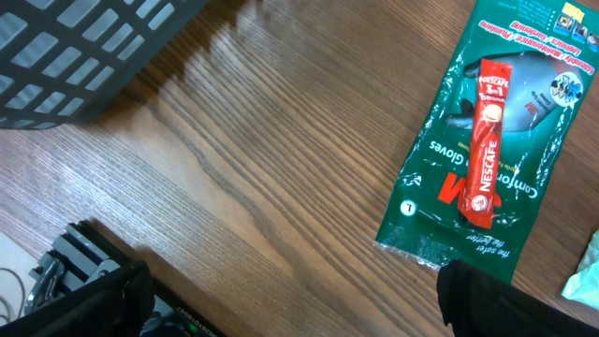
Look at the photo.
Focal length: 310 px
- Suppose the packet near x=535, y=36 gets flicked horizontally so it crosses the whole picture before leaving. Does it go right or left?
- left
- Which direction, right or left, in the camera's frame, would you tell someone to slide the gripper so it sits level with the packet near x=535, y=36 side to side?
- right
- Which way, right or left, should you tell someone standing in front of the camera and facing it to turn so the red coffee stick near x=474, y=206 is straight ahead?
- left
